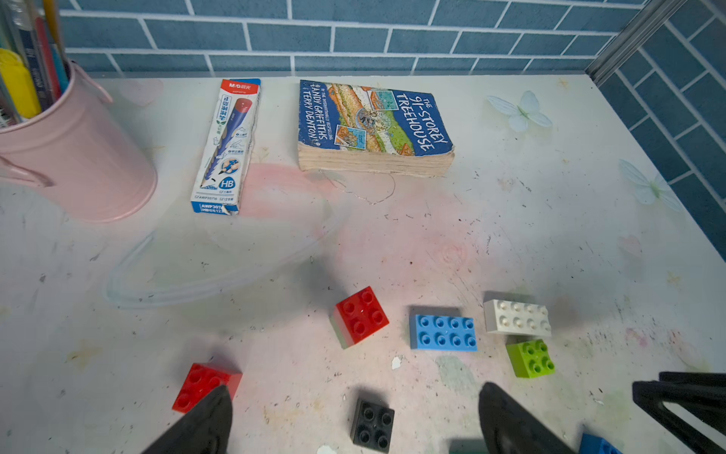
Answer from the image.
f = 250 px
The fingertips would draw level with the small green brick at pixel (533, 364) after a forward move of 11cm.
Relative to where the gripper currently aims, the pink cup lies 23cm to the left and 6cm up.
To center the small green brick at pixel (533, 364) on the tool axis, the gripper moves 18cm to the right and 13cm down.
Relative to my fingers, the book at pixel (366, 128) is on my right.
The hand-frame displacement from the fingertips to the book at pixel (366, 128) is 2cm to the right, 6cm up and 30cm forward.
